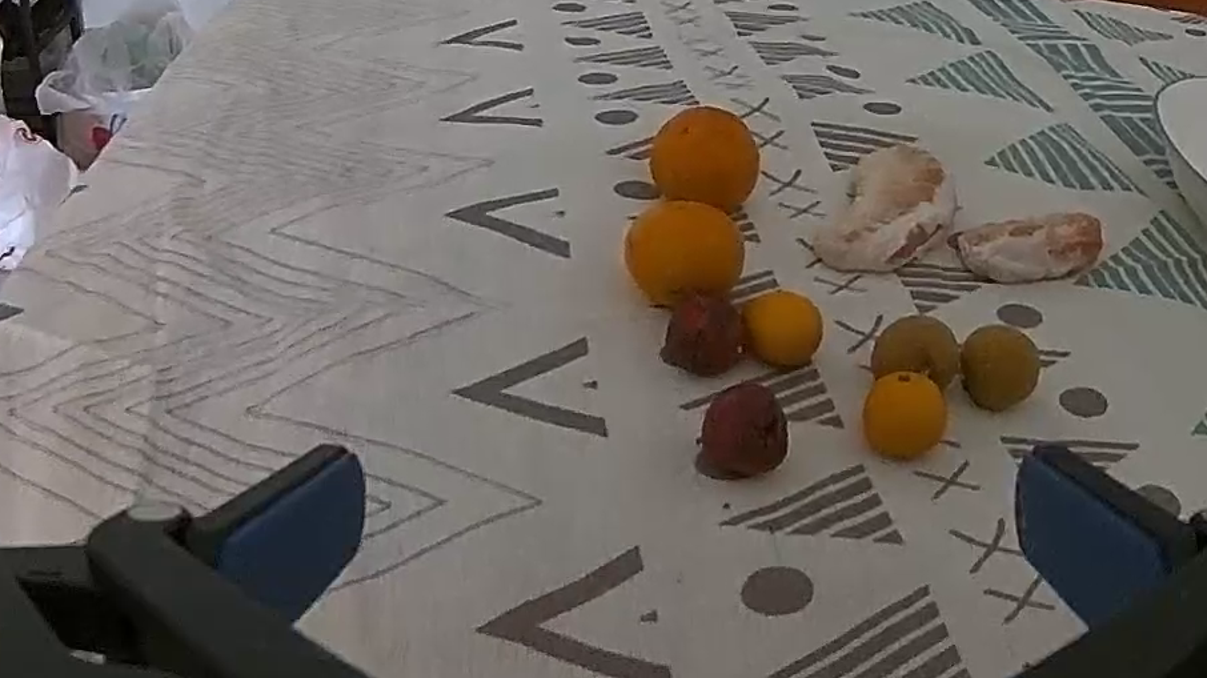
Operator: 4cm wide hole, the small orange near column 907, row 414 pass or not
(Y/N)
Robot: Y
